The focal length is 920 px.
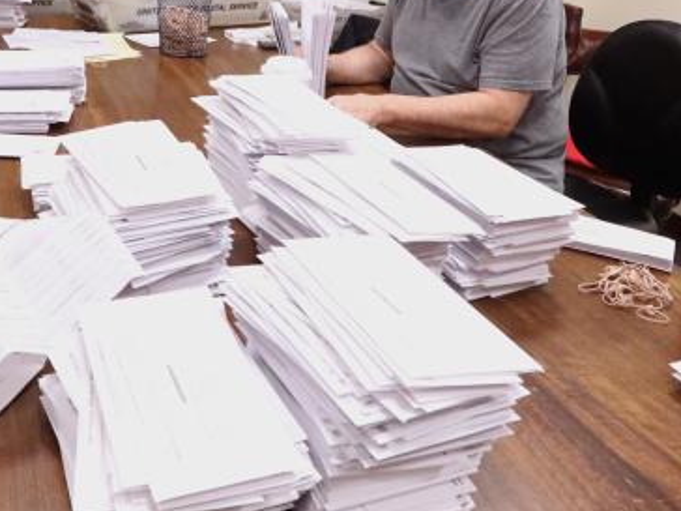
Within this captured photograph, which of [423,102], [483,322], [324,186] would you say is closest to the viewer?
[483,322]

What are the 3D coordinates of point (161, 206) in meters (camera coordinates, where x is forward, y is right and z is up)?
(1.13, -0.22, 0.06)

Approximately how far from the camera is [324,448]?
2.62 feet

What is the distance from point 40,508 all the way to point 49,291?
28cm

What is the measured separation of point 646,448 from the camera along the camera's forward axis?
985 mm

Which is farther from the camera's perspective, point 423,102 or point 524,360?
point 423,102

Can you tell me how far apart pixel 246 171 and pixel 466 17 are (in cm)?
89

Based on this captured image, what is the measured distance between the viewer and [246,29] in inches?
110

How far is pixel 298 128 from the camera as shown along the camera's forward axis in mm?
1368

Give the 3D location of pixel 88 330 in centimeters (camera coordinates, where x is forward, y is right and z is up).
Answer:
(89, -24, -7)

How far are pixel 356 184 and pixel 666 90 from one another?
1319 mm

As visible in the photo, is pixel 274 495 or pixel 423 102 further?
pixel 423 102

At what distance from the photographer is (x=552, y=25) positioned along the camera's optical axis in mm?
2010

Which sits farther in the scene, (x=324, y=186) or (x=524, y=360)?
(x=324, y=186)

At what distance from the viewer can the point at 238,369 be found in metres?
0.85

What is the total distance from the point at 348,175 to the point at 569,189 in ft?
4.35

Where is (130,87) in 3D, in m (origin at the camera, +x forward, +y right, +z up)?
(2.09, -0.47, 0.38)

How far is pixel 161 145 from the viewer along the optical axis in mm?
1332

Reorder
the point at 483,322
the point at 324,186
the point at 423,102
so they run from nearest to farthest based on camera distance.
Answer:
the point at 483,322, the point at 324,186, the point at 423,102

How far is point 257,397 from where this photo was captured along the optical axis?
819mm

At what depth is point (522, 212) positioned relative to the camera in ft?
3.97

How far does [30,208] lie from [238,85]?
385 millimetres

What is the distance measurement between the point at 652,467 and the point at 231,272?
0.49m
